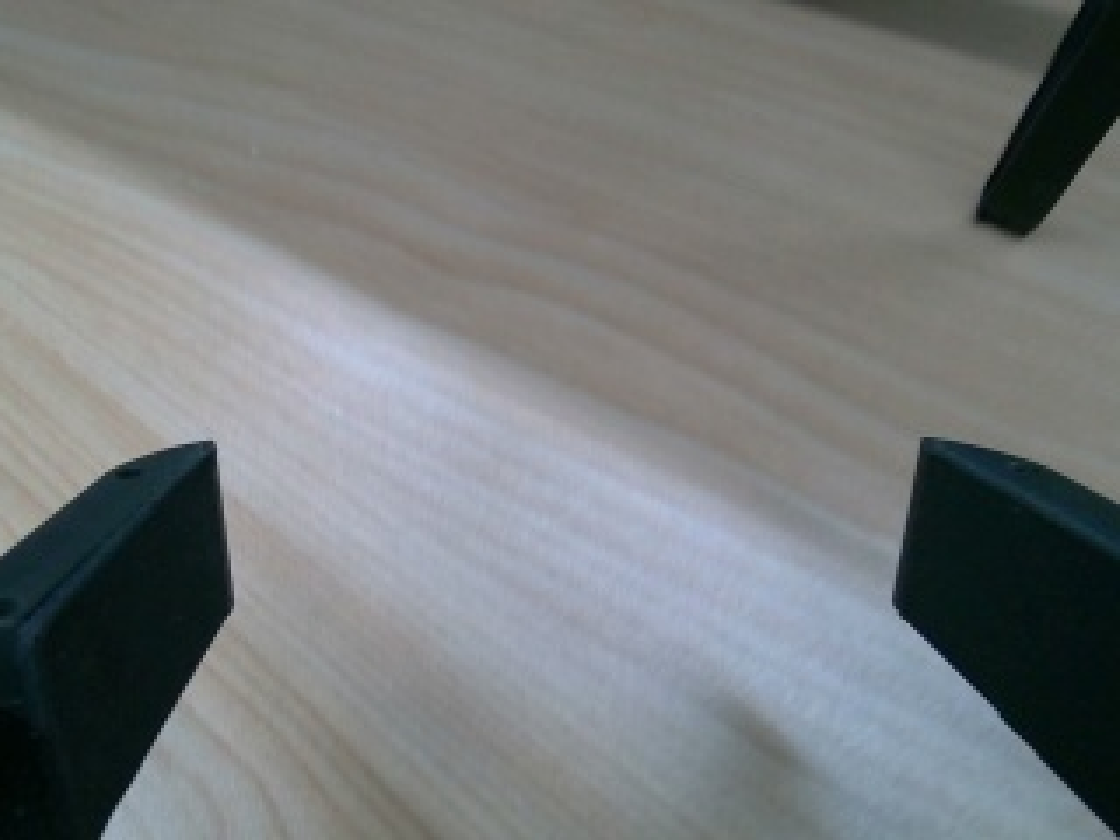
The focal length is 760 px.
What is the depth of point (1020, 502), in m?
0.077
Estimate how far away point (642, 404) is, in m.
0.174
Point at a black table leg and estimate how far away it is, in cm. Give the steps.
Pixel: (1090, 106)
Endpoints: (1045, 78), (1110, 125)
Apparent size = sqrt((1110 - 1045)**2 + (125 - 78)**2) = 80 px
Actual size ~ 1.9 cm
Distance from the camera = focal length * actual size / apparent size = 760 * 1.9 / 80 = 18.1 cm
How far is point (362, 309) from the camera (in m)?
0.193
